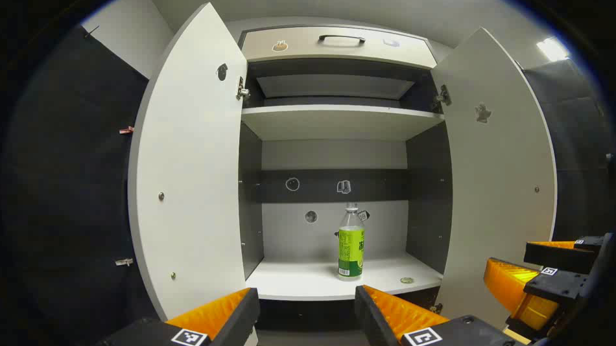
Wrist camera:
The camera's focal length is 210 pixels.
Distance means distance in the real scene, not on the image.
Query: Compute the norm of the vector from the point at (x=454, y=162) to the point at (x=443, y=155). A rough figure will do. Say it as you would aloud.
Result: seven centimetres
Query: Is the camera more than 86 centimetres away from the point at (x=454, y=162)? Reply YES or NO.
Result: NO
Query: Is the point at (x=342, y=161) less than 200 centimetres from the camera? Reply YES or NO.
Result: YES
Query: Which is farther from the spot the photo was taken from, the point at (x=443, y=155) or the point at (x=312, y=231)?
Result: the point at (x=312, y=231)
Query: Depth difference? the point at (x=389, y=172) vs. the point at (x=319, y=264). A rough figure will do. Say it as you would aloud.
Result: ten centimetres
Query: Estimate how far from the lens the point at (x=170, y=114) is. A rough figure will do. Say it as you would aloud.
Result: eighteen centimetres
